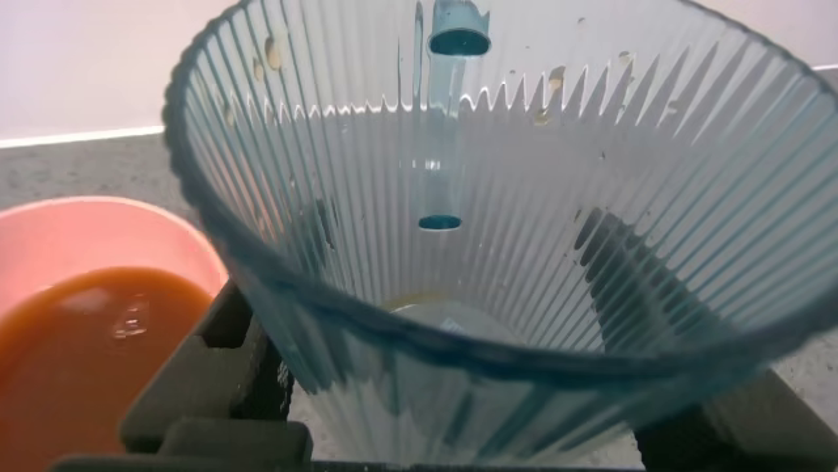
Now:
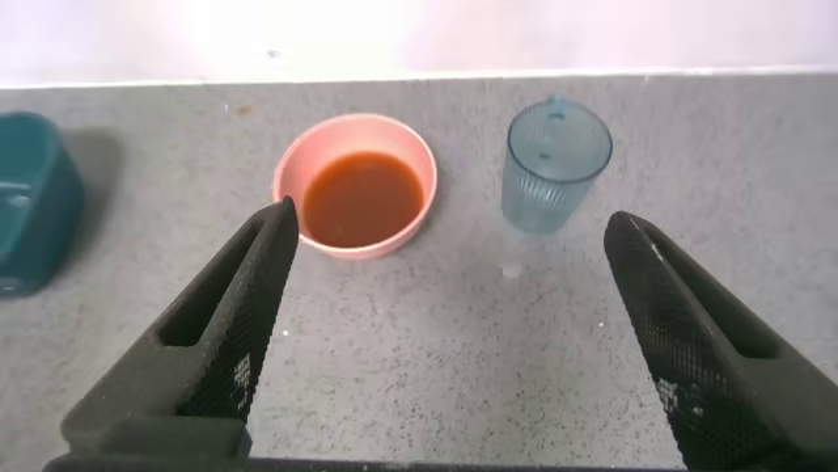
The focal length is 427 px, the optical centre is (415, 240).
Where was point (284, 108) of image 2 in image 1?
out of view
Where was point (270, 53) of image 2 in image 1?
out of view
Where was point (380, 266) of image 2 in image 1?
out of view
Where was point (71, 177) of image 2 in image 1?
out of view
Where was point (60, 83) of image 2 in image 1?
out of view
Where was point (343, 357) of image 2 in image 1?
out of view
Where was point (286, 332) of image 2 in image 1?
out of view
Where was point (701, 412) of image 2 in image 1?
on the gripper
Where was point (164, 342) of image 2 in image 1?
on the gripper
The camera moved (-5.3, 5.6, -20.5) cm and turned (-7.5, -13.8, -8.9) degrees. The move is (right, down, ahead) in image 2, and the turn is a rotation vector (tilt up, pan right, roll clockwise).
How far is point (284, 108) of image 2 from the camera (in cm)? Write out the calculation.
Match in image 1: out of view, so can't triangulate
Estimated depth ≈ 52.5 cm
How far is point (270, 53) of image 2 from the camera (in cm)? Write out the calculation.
Match in image 1: out of view, so can't triangulate
Estimated depth ≈ 50.5 cm
